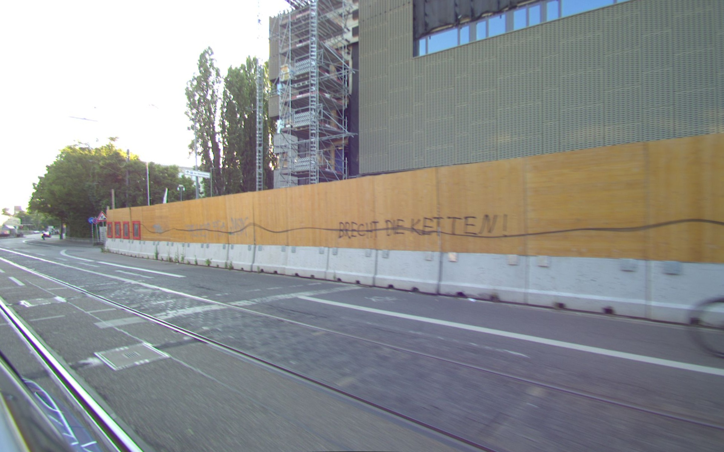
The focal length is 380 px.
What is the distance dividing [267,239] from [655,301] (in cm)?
1134

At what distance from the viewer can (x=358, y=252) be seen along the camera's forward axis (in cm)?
1086

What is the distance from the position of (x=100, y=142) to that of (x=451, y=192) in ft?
187

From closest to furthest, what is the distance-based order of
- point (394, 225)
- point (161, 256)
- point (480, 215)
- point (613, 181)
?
point (613, 181) → point (480, 215) → point (394, 225) → point (161, 256)

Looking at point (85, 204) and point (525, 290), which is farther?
point (85, 204)

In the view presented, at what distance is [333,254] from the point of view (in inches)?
458

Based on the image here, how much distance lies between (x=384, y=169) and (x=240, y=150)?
3034 centimetres

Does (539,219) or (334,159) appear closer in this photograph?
(539,219)

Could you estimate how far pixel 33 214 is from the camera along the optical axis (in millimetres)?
66023

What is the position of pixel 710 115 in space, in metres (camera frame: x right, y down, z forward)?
(16.18, -4.87, 17.20)

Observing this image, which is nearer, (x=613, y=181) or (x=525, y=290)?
(x=613, y=181)

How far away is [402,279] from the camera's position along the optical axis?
31.8 feet

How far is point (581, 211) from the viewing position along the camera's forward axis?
7.17 metres

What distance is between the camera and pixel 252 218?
14441 millimetres

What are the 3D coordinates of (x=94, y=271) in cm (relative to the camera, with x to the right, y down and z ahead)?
(-1047, 182, 1506)

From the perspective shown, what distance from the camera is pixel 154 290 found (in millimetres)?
9682

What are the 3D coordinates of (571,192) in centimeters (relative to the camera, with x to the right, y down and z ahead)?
(414, -60, 722)

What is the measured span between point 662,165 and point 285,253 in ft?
34.4

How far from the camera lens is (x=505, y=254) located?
26.7 feet

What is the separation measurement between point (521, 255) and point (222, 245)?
12305mm

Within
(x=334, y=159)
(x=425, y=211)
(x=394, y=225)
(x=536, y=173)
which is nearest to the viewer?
(x=536, y=173)

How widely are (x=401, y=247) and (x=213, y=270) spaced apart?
9.86 meters

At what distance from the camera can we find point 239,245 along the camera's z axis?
49.8 feet
